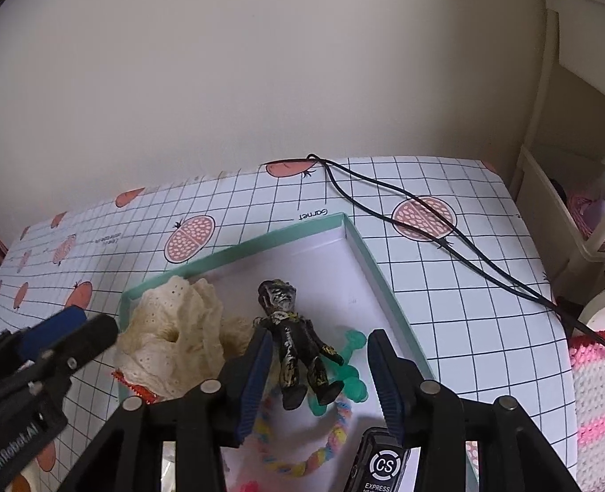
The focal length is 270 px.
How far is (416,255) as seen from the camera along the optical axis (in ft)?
0.747

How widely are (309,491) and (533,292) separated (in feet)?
0.763

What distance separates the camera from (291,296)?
19.4 cm

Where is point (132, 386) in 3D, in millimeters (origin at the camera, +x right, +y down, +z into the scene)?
(-128, 101, 154)

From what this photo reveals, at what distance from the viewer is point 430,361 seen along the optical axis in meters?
0.168

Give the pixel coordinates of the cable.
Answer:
[445,244]

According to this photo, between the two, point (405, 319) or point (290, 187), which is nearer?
point (405, 319)

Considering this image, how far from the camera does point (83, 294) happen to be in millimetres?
281

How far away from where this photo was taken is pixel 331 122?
0.352 m

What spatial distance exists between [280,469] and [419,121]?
414 millimetres

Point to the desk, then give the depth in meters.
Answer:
(467, 306), 0.188 meters

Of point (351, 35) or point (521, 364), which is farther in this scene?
point (351, 35)

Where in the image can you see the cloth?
(175, 341)

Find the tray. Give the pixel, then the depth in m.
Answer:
(370, 257), 0.203 m

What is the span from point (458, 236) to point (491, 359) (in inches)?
4.78

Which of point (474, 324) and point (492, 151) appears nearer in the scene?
point (474, 324)

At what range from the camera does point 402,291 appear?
8.21 inches

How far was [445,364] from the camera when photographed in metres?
0.164

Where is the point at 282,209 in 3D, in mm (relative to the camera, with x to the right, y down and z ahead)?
(-22, -40, 298)

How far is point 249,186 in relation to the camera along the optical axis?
336 mm

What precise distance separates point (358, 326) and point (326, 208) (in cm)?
13.4

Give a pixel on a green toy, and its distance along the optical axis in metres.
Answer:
(355,391), 0.149 metres

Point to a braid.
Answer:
(312,452)
